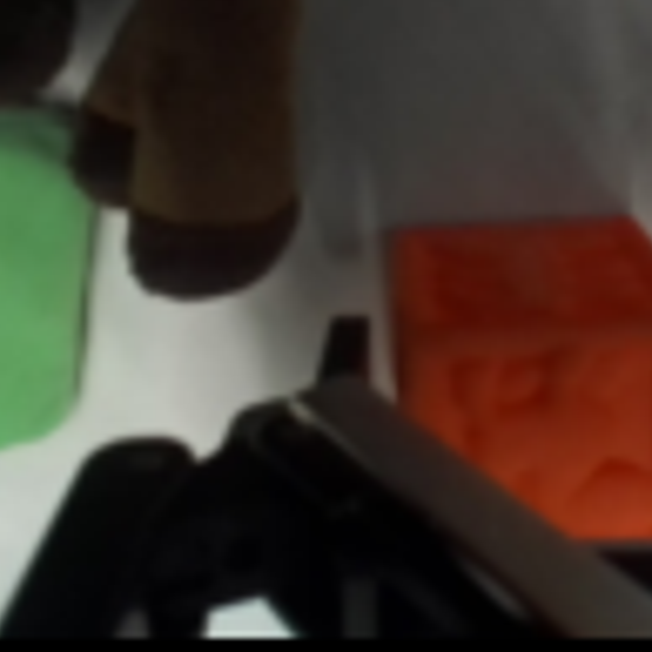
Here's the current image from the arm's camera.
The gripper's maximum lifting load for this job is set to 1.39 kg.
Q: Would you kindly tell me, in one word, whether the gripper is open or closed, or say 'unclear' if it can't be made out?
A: Unclear
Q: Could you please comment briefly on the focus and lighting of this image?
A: Blurry and rather dim
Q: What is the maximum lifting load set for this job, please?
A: 1.39 kg
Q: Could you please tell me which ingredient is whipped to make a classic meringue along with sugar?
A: Egg whites
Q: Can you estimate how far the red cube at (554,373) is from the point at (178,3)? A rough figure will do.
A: about 84 mm
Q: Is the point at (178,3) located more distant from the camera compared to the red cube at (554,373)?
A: no
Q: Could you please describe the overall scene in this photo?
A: A dark mechanical gripper reaches in from the bottom of the view over a pale surface. A bright orange-red block-like object is on the right and a green object is at the left edge. A brown object with dark, rounded ends hangs into view from the top.
